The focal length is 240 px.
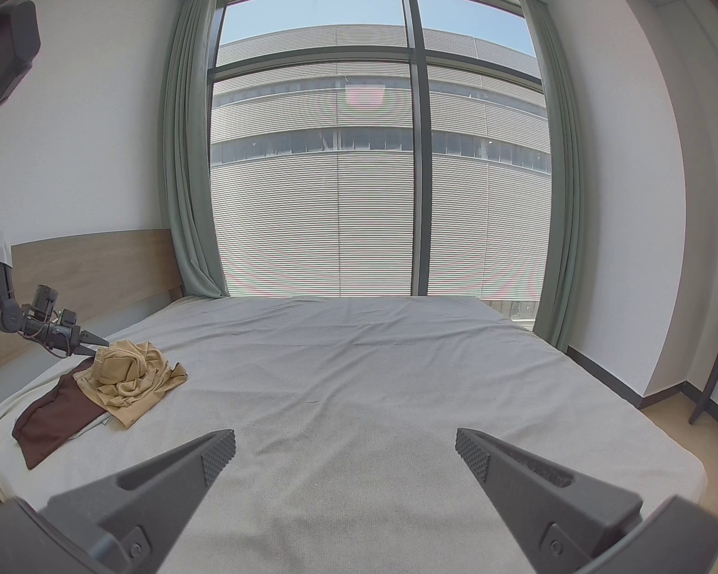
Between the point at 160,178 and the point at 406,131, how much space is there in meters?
1.655

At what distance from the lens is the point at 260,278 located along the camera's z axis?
152.6cm

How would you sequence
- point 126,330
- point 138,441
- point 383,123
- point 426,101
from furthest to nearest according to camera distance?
point 383,123, point 426,101, point 126,330, point 138,441

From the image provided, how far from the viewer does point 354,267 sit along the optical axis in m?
1.576

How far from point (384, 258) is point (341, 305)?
51.1 centimetres

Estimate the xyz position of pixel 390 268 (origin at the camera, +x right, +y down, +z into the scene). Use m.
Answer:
(0.212, -0.127, 1.598)

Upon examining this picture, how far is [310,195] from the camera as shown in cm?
147.0

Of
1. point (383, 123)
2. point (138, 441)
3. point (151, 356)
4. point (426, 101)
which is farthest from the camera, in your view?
point (383, 123)

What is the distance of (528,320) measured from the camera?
1542 mm

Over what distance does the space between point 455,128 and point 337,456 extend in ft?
5.793

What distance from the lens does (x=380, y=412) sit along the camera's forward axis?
466 millimetres

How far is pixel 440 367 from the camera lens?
649 millimetres

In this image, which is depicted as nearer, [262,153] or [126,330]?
[126,330]

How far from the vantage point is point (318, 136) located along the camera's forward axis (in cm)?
140.5

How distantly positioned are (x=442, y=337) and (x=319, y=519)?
731mm

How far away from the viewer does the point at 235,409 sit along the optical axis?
1.487ft

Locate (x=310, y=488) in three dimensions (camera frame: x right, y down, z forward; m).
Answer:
(-0.071, 0.306, 0.284)

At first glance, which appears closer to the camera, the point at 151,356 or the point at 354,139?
the point at 151,356

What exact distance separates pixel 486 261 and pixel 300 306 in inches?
47.53

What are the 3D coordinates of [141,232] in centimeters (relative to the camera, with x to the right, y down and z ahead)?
(-123.7, -35.0, 104.9)

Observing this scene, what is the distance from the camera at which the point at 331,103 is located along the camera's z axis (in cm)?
136.8

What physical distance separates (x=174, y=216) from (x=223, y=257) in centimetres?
42.3

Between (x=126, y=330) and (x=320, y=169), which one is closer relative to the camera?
(x=126, y=330)
